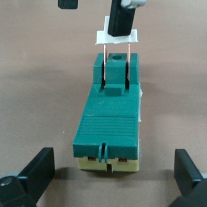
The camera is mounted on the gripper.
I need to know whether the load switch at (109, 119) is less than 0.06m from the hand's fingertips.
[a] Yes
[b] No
a
